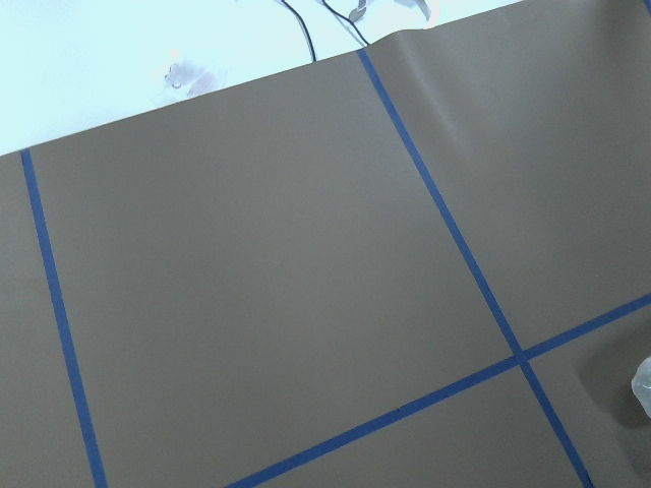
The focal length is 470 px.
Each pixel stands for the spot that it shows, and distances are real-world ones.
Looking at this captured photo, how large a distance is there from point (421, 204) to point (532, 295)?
14.9 centimetres

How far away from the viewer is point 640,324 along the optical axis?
487mm

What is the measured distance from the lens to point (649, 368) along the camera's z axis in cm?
45.8

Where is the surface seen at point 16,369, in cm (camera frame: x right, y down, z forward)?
(-28.6, 11.5, 43.6)

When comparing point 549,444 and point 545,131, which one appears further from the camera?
point 545,131

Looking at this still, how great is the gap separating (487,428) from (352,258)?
0.208 metres

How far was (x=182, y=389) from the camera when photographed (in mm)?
439

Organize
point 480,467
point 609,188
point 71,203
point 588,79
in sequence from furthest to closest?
point 588,79, point 609,188, point 71,203, point 480,467

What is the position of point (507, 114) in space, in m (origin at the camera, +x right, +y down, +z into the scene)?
(0.216, -0.157, 0.563)

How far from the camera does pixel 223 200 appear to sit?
1.653 ft

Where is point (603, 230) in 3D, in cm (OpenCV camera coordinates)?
(30.7, -1.7, 52.0)

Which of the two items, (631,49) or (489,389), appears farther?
(631,49)

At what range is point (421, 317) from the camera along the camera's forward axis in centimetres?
47.6

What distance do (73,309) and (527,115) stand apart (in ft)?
1.781

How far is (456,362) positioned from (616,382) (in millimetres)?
162

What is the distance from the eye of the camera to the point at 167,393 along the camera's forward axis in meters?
0.437

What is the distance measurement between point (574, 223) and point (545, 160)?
81 millimetres

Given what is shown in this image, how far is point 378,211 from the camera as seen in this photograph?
0.511 m

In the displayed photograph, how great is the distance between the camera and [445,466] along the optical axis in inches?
16.99

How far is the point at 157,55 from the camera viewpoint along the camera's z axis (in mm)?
630

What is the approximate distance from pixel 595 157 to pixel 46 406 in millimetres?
634

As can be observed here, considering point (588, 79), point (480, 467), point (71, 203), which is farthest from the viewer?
point (588, 79)

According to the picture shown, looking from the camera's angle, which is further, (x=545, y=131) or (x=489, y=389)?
(x=545, y=131)
